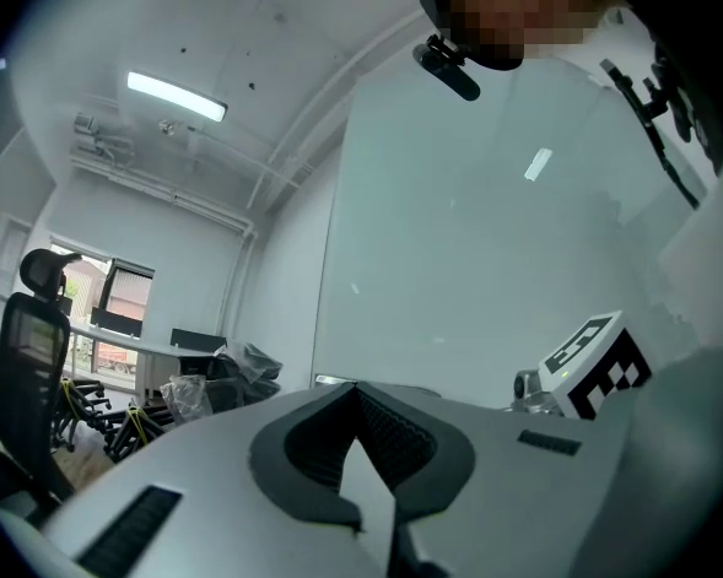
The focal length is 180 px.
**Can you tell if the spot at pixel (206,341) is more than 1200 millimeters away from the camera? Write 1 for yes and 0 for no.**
1

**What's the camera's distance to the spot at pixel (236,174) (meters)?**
About 2.625 meters.

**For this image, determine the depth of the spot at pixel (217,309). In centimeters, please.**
About 250.0 centimeters.

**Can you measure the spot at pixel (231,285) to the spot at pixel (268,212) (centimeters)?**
About 162.5 centimeters.

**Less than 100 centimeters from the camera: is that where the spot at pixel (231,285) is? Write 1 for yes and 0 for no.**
0

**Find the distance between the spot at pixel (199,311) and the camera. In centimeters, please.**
About 229.6 centimeters.

